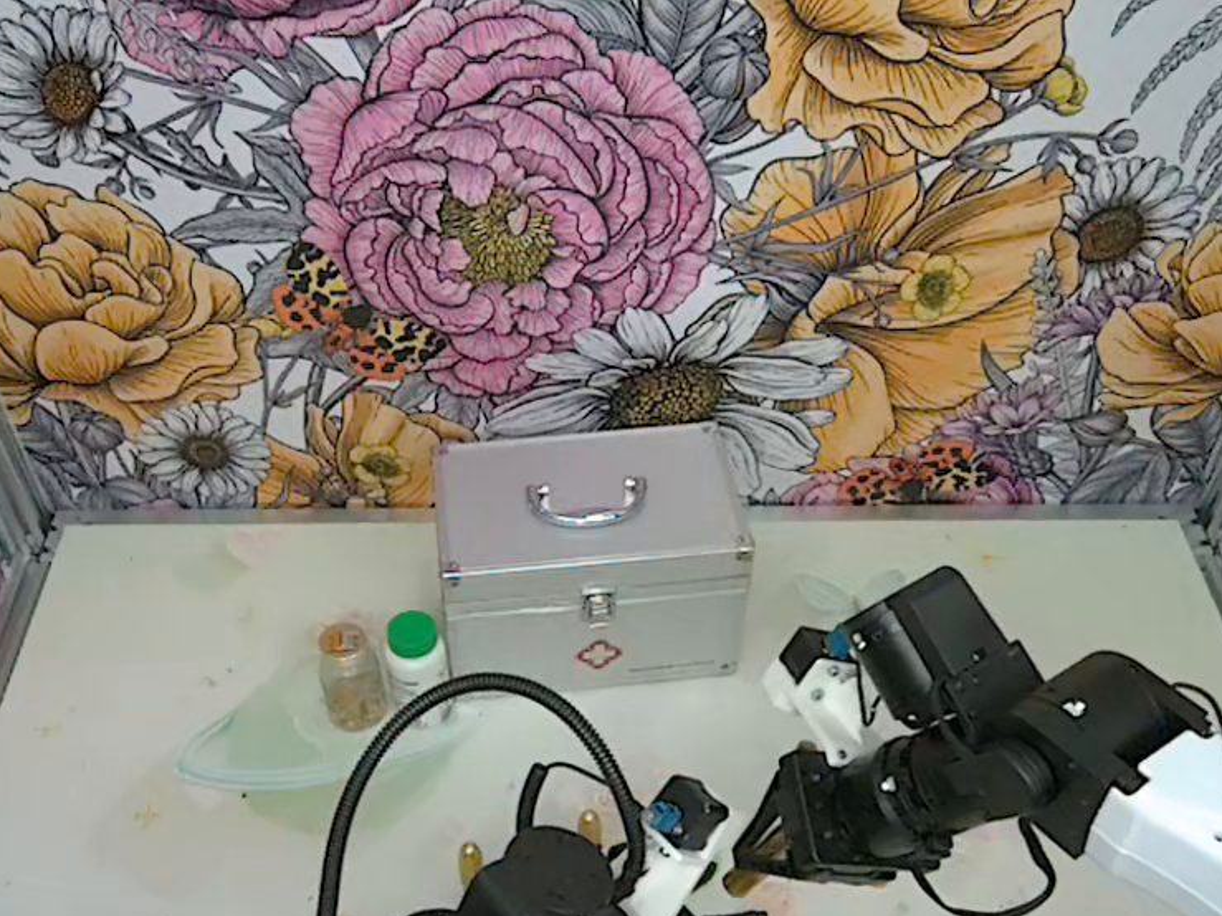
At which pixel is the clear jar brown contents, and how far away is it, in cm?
(349, 678), 103.8 cm
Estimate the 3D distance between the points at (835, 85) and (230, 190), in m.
0.482
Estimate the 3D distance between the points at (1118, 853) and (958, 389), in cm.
71.9
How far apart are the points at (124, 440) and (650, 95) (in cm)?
60.3
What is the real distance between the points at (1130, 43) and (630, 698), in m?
0.629
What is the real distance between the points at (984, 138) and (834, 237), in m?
0.135
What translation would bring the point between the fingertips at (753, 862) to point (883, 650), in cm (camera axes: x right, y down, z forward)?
4.6, -13.2, -14.1
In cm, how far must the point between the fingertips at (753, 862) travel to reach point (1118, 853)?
27.1
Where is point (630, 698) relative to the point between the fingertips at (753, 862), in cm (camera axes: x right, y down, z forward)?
-6.2, -8.3, 31.4
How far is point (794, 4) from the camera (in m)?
0.905
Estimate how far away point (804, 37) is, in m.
0.920
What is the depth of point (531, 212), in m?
1.023
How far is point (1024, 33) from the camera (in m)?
0.921
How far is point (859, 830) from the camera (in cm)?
67.5
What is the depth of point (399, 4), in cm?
90.3
